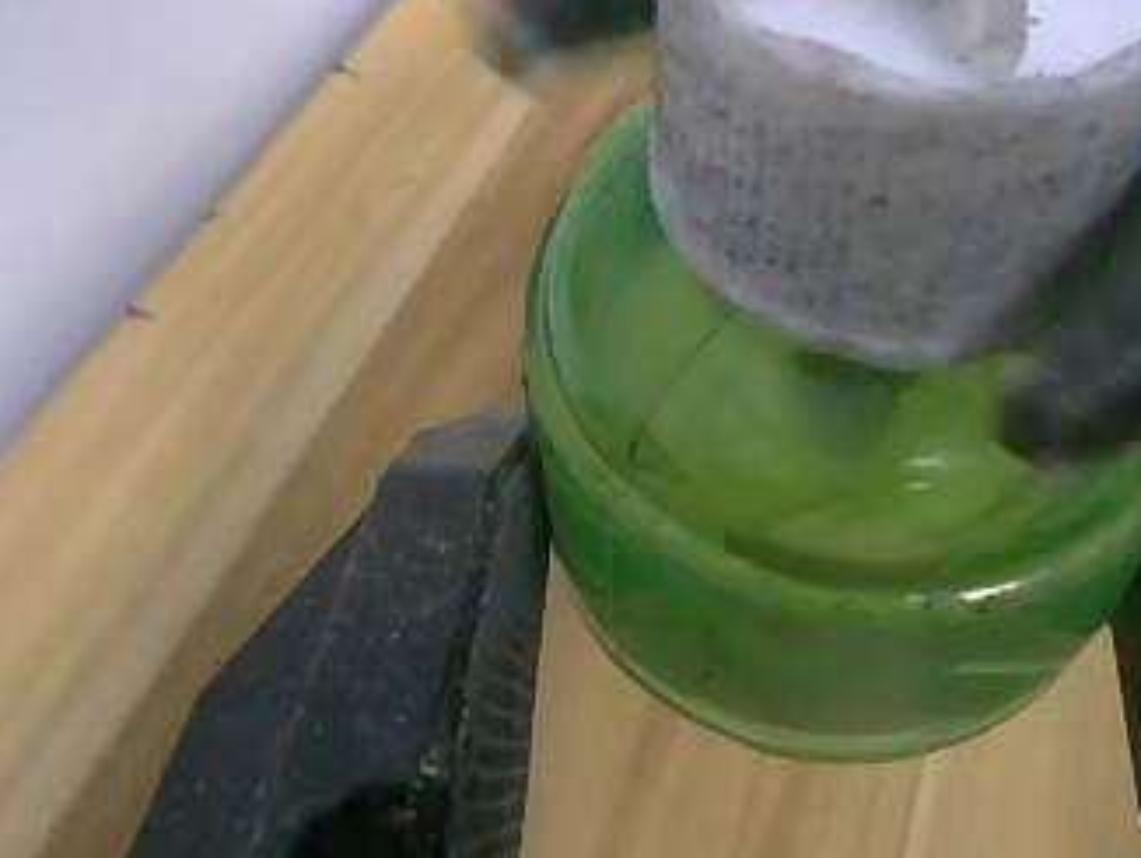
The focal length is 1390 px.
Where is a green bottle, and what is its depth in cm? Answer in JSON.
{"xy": [806, 544], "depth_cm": 7.4}
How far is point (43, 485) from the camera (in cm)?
28.3
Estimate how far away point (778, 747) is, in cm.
9.0
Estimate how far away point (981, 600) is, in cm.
7.5
